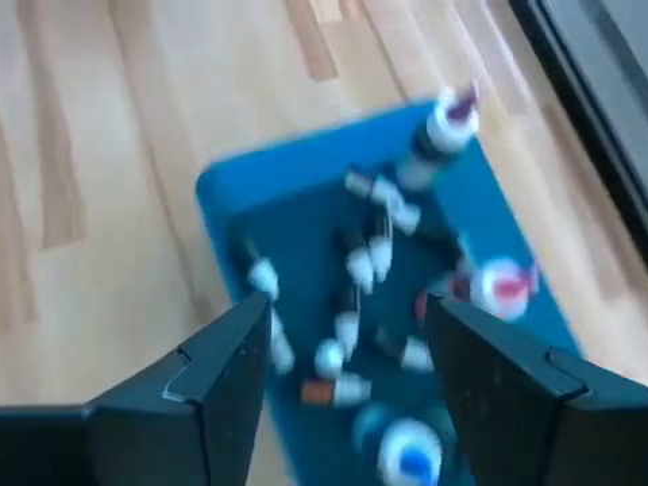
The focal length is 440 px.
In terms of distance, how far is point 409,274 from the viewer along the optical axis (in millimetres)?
322

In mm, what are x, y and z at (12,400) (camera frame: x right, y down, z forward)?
(-195, 99, 269)

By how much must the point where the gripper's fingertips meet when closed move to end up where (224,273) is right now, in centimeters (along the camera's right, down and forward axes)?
(-7.7, 0.2, 19.1)

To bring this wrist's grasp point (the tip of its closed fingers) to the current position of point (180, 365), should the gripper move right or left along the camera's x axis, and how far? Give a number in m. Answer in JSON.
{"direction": "left", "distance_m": 0.032}

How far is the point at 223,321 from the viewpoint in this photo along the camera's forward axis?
0.086m

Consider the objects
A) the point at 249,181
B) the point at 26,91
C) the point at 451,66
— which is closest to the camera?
the point at 249,181

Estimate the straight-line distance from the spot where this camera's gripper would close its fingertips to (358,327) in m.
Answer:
0.197

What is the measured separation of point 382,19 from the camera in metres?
0.379

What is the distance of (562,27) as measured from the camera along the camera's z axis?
15.48 inches

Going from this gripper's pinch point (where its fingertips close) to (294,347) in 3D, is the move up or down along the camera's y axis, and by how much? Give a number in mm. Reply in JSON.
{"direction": "down", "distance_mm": 53}

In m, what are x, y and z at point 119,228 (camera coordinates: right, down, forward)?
(-0.143, -0.010, 0.304)

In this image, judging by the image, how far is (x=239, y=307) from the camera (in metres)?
0.095

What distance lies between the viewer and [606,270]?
34.9cm

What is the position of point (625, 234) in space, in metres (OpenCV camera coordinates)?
(0.248, -0.007, 0.360)

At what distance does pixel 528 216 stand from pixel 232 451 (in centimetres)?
33.6

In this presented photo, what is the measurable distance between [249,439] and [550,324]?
253 mm

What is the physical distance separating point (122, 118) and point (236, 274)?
0.148 metres

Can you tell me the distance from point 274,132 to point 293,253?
96 millimetres

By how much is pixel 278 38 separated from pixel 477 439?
352 millimetres

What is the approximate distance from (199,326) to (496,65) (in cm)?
32.9

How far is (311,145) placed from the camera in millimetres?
276

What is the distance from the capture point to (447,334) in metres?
0.092

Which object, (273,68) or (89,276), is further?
(273,68)

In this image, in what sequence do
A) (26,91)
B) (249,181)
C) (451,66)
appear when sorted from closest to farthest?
(249,181) < (26,91) < (451,66)

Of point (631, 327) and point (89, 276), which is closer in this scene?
point (89, 276)

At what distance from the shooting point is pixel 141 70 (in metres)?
0.336
